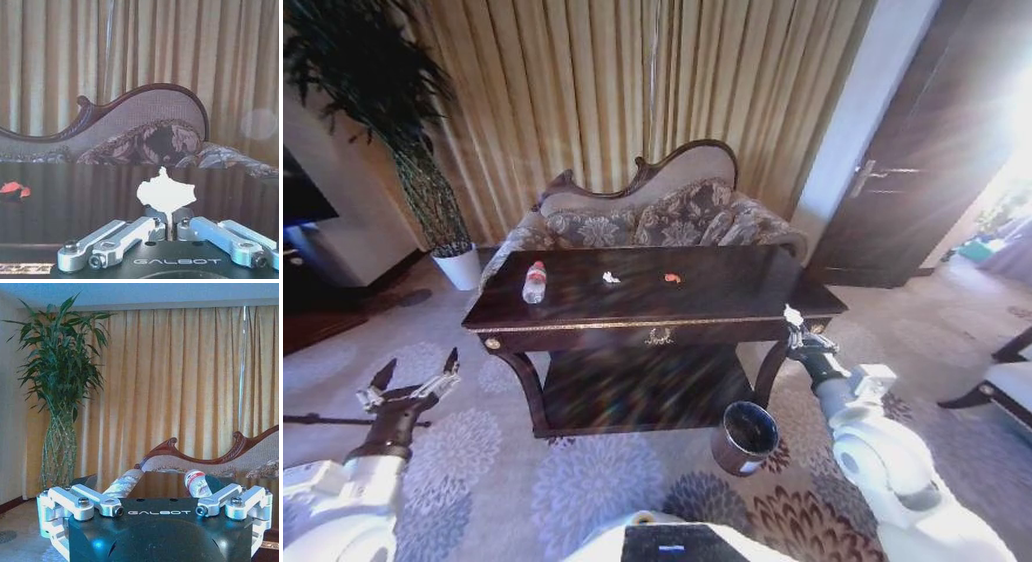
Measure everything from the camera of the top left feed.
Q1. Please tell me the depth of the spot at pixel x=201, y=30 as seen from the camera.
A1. 2.53 m

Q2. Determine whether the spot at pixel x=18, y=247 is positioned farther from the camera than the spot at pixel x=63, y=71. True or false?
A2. False

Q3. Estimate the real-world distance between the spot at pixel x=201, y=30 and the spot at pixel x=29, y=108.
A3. 1.48 m

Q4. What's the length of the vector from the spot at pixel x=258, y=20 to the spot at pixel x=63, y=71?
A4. 1.61 m

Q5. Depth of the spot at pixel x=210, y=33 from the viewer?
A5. 2.52 m

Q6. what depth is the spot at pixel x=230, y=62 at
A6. 2.58 m

